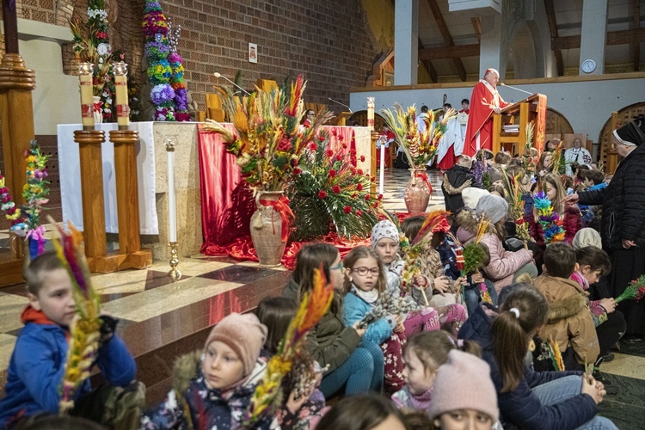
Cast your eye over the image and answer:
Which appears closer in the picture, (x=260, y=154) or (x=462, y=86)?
(x=260, y=154)

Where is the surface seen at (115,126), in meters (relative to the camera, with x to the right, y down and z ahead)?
(-1.41, -0.60, 3.82)

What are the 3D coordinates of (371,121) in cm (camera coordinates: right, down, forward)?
(50, -95, 568)

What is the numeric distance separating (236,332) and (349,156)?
3.49 m

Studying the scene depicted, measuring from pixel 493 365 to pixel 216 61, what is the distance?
876 centimetres

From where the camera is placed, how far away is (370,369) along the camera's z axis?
2.24 meters

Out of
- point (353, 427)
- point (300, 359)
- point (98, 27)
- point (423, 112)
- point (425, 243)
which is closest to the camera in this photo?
point (353, 427)

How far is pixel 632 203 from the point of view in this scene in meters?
3.48

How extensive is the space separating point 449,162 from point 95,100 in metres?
10.1

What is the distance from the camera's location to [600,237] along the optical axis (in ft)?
12.2

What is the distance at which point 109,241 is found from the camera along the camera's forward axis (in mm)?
4008

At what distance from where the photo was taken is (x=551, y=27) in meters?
16.6

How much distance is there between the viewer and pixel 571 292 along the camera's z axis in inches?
111

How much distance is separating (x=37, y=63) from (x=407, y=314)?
18.0 ft

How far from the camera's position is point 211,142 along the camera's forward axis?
13.1 feet

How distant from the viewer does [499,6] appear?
11266 mm

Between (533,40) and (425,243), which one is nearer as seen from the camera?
(425,243)

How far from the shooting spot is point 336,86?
13148 mm

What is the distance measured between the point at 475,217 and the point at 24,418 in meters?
2.83

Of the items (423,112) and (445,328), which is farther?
(423,112)

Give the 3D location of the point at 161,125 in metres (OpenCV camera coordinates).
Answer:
(-1.06, -0.59, 3.69)

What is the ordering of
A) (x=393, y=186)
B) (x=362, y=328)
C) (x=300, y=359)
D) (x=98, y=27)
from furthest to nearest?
(x=393, y=186) → (x=98, y=27) → (x=362, y=328) → (x=300, y=359)

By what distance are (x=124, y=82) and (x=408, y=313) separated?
2187 mm
